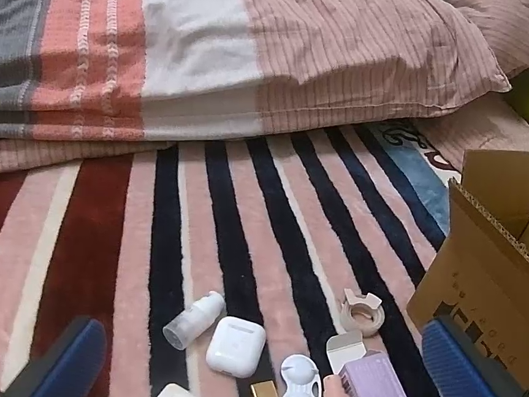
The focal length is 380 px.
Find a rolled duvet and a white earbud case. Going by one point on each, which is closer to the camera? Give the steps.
Rolled duvet: at (156, 51), depth ≈ 48.9 cm
White earbud case: at (236, 343), depth ≈ 29.9 cm
Comparison: 29.9 < 48.9
Answer: white earbud case
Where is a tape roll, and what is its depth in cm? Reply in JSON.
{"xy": [362, 312], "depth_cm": 34.9}
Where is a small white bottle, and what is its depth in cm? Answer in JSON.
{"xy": [194, 319], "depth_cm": 30.7}
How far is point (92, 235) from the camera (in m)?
0.384
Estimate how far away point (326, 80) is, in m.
0.533
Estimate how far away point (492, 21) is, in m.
0.532
